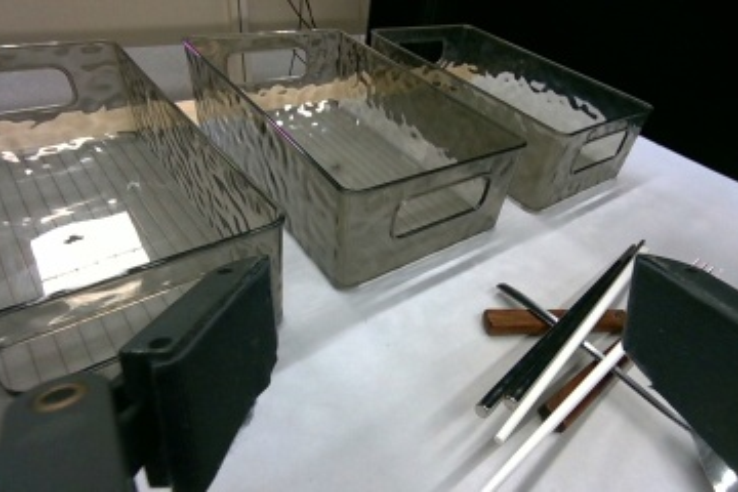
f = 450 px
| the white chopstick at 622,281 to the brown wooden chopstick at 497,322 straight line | 11.5cm. |
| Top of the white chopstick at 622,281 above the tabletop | 2.0cm. |
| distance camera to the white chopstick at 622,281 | 32.2cm. |
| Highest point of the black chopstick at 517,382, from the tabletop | 2.3cm. |
